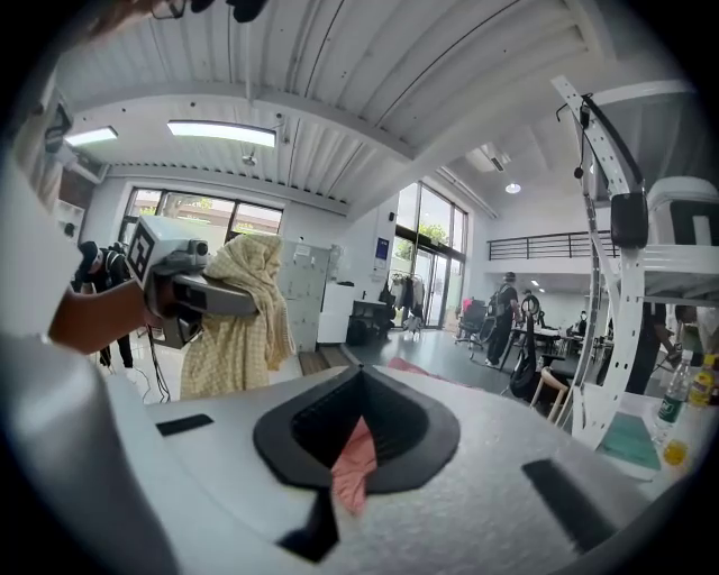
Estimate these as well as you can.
What's the z-distance of the spot at (212, 226) from the camera (centimetres)? No need to be exact. Answer in JSON. -> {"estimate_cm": 256}
Which sits closer to the camera, the spot at (382, 167) or the spot at (210, 247), in this frame? Answer in JSON. -> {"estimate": "spot at (382, 167)"}
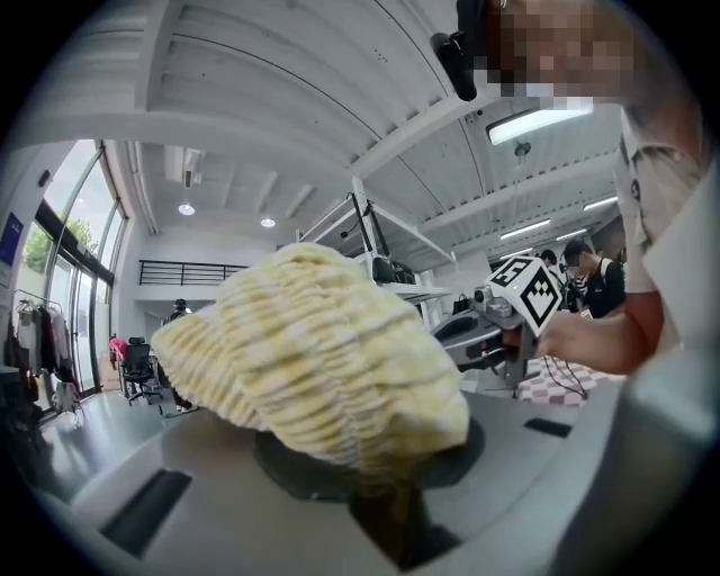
What's the z-distance of the spot at (476, 183) from the camera (centimetres)? No need to be exact. Answer in JSON. -> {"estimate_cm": 204}
Which sits closer to the camera, the spot at (243, 246) or the spot at (433, 217), in this frame? Answer in JSON. -> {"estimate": "spot at (433, 217)"}
